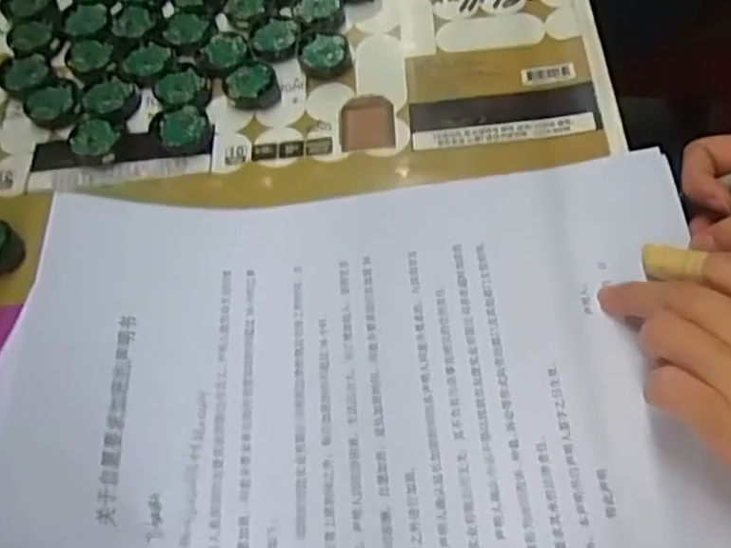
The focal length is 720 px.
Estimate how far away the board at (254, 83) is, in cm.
40.3
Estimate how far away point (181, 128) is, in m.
0.385
